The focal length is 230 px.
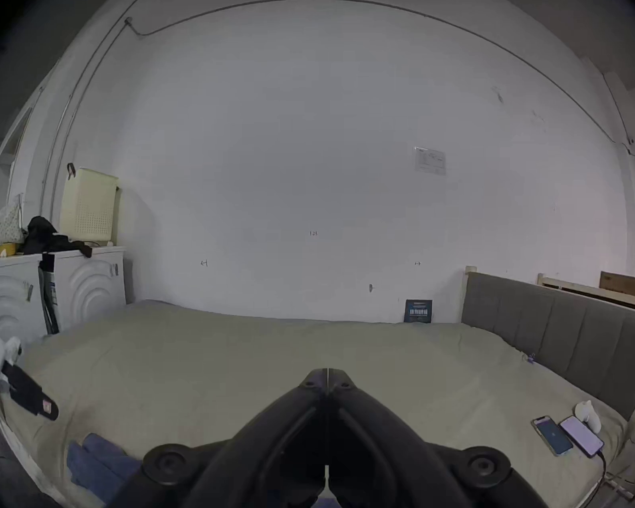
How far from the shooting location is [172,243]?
124.7cm

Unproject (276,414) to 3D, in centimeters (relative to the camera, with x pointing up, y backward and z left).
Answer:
(-5.5, -6.5, 1.5)

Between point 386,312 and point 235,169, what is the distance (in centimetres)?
120.2

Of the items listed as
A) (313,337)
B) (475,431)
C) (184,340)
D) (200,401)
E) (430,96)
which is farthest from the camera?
(430,96)

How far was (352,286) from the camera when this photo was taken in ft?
4.003

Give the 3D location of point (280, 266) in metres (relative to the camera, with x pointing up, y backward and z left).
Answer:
(-0.067, -1.228, 0.204)

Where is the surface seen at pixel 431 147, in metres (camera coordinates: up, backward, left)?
(0.676, -1.198, -0.687)

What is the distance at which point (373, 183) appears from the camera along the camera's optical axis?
1212 mm

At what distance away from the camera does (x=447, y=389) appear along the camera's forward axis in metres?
0.495

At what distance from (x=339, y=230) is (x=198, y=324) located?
85.6 cm

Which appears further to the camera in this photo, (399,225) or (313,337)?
(399,225)

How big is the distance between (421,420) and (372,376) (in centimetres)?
22.5

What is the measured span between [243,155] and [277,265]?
68.2 cm

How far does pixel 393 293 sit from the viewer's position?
1.216m

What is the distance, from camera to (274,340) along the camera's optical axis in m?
0.852

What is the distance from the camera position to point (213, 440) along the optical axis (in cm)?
31.3

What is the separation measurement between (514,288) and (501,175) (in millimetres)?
948

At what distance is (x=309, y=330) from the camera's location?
983mm

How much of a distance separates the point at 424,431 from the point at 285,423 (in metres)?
0.500

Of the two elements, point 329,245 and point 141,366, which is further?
point 329,245

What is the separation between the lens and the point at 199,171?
48.65 inches

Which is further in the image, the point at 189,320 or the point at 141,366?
the point at 189,320

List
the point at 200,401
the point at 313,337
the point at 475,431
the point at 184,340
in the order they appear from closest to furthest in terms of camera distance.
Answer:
the point at 475,431, the point at 200,401, the point at 184,340, the point at 313,337
